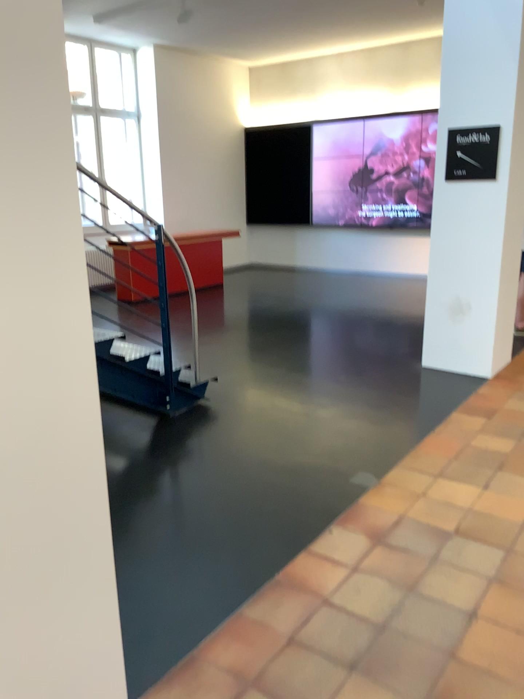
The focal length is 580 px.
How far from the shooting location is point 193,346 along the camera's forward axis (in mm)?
4316

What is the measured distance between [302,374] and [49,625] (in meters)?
3.56

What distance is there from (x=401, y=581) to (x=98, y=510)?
137 cm

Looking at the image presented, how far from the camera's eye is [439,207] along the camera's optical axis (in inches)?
188

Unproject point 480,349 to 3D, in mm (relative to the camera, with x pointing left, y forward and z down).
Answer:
(-1826, 4844, 64)

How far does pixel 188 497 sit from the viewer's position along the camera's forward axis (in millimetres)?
3025

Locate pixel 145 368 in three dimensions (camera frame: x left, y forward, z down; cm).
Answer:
(77, 388, 18)

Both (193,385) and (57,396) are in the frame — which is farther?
(193,385)

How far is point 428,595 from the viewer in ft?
7.47

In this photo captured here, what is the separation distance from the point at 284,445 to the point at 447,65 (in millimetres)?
3184

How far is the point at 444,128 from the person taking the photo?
182 inches

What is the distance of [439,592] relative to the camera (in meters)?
2.29

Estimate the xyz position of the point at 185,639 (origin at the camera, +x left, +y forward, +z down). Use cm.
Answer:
(27, 208, 106)

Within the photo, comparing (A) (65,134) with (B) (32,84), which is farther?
(A) (65,134)

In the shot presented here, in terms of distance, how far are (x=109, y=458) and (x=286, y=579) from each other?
145 centimetres

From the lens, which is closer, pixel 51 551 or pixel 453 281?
pixel 51 551

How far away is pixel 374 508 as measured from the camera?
115 inches

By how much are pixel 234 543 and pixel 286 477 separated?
655 mm

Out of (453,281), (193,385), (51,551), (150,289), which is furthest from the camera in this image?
(453,281)

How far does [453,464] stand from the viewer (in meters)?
3.38

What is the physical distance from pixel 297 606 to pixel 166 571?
58cm

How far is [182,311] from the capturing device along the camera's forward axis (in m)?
4.18

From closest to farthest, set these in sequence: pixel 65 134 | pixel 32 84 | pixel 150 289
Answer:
pixel 32 84 < pixel 65 134 < pixel 150 289
